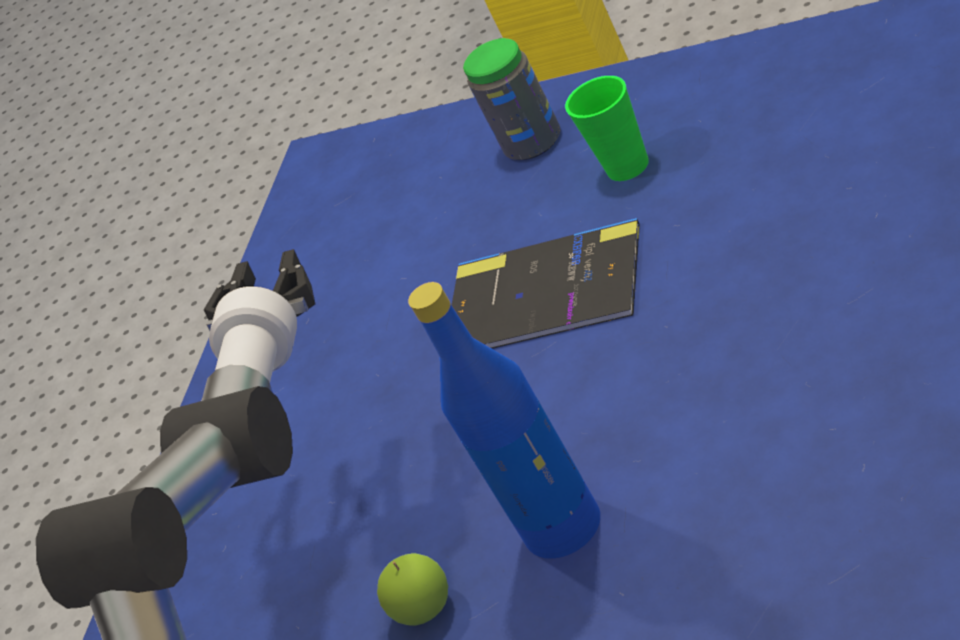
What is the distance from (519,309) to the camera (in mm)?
1836

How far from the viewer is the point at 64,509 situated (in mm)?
1337

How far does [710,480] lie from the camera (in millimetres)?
1562

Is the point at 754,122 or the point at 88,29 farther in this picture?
the point at 88,29

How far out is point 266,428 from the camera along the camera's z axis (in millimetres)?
1472

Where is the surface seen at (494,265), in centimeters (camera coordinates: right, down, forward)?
(1.6, -6.0, 191.0)

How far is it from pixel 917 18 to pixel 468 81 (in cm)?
50.8

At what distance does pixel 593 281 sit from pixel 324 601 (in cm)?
43.9

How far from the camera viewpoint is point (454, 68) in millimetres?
4046

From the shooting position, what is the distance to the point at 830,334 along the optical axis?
163.2cm

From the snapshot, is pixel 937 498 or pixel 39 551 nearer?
pixel 39 551

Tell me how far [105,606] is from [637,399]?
58.4 cm

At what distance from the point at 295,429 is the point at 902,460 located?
673 mm

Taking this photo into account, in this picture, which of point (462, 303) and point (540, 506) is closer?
point (540, 506)

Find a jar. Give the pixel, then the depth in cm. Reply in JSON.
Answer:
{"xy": [511, 99], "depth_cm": 198.5}

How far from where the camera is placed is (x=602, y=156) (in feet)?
6.291

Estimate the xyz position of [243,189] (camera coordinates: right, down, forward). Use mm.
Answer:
(-550, -303, 4047)

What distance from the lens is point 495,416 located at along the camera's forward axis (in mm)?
1457

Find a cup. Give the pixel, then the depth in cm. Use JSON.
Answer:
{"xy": [609, 126], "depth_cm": 188.1}
